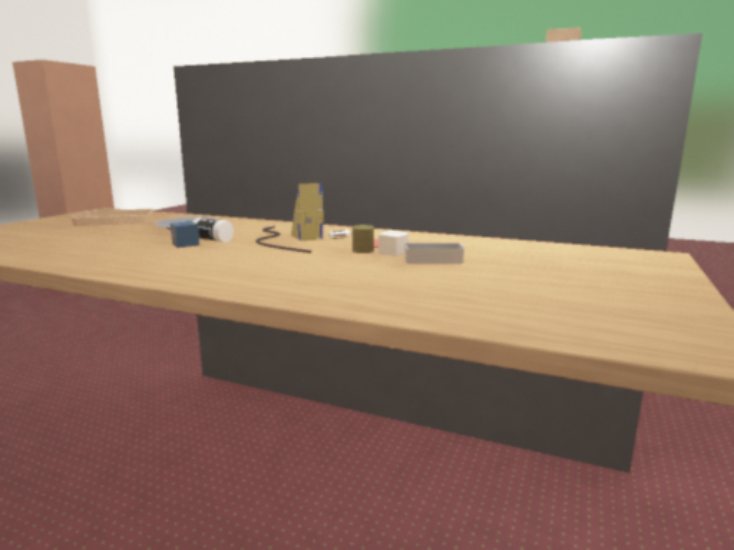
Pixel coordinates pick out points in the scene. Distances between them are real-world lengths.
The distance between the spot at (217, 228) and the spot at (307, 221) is 19 cm.
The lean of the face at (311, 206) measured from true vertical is 0 degrees.
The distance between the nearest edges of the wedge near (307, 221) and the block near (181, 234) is 20 cm.
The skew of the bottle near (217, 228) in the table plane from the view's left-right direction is 28 degrees.
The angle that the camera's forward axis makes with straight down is 74 degrees.
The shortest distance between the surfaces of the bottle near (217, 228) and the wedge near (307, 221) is 13 cm.
